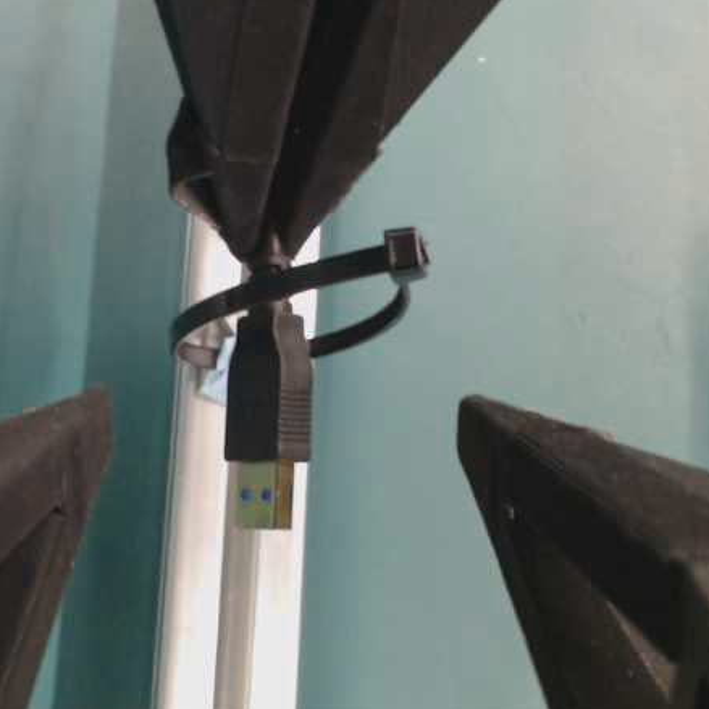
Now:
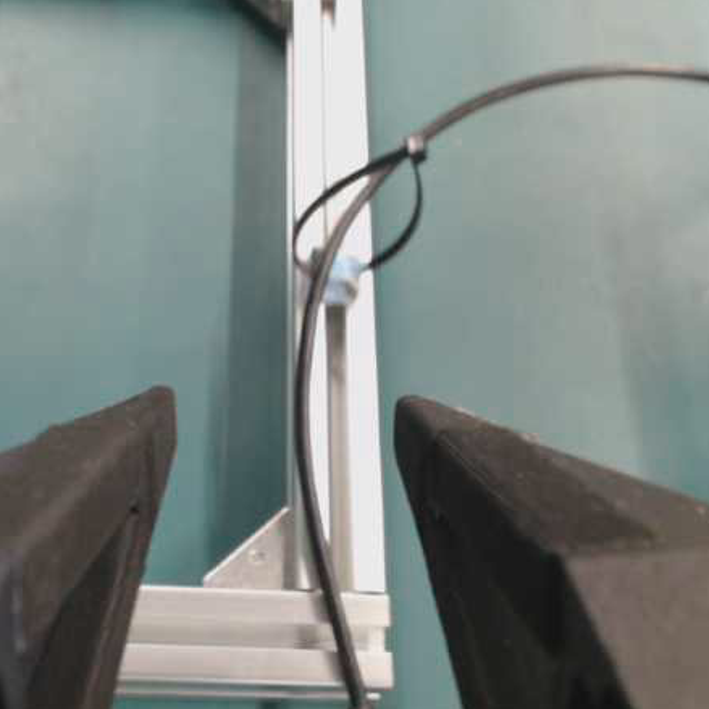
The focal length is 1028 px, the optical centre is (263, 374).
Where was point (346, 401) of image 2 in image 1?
[252, 582]
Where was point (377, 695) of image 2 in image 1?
out of view
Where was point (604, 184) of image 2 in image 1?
[700, 149]
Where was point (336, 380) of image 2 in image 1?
[239, 542]
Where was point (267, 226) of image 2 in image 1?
[156, 215]
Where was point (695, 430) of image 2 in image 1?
out of view
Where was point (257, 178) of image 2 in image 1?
[146, 122]
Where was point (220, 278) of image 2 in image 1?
[71, 310]
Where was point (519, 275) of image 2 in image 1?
[550, 309]
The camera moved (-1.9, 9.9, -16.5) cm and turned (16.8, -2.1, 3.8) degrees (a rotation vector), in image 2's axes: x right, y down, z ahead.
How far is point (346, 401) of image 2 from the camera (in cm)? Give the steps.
In image 1: (252, 582)
Lens distortion: small
Without the rotation = (252, 582) rotated by (-16.8, 2.1, -3.8) degrees = (317, 925)
Parallax in y = 925 − 401 = 524 px
Pixels from centre = 925 − 374 = 551 px
Depth = (focal length × move down − pixels from centre × move ahead) ÷ parallax = (1028 × 9.9 − 551 × (-16.5)) ÷ 524 = (10177.2 − (-9091.5)) ÷ 524 = 19268.7 ÷ 524 = 36.8 cm
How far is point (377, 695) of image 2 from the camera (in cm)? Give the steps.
In image 1: out of view, so can't triangulate
Depth by eye ≈ 33.5 cm
